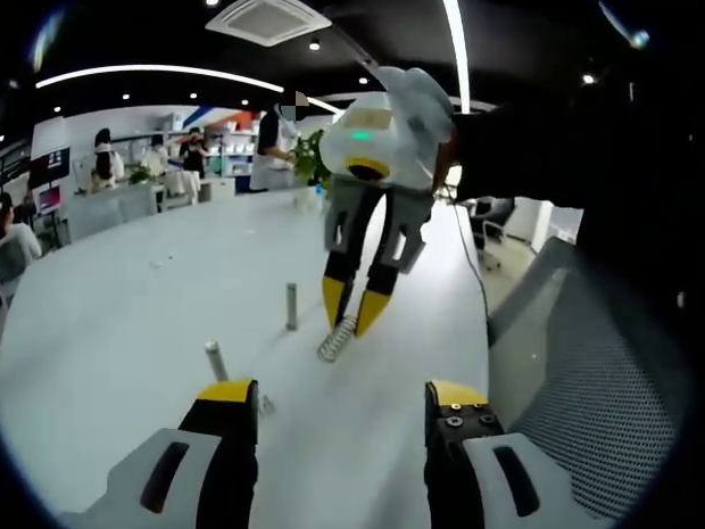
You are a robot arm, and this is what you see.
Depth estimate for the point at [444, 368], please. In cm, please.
~24 cm.

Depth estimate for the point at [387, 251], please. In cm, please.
~18 cm.

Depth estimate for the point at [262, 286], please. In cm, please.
~36 cm.

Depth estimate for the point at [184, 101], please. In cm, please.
~307 cm.

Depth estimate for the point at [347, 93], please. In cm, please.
~441 cm.

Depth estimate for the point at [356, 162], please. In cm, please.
~13 cm.

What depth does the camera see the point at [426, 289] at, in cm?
~41 cm.

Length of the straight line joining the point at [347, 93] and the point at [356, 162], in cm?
~570 cm.

